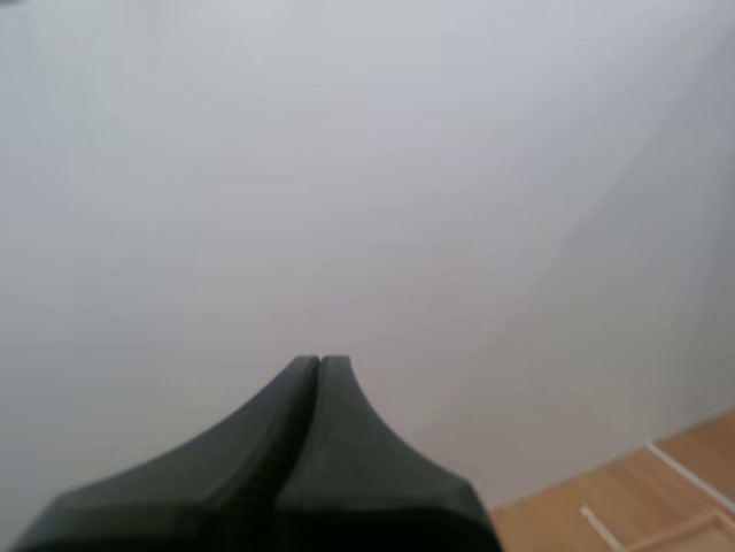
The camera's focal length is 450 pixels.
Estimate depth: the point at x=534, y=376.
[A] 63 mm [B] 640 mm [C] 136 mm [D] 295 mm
[B] 640 mm
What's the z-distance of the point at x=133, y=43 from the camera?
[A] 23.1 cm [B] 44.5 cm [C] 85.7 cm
[B] 44.5 cm
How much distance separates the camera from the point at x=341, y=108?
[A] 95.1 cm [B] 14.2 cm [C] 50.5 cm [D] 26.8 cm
[C] 50.5 cm
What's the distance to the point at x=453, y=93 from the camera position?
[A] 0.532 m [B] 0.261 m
[A] 0.532 m
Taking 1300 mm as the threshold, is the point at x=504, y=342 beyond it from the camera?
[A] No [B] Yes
[A] No
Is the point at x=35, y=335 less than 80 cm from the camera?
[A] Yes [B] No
[A] Yes
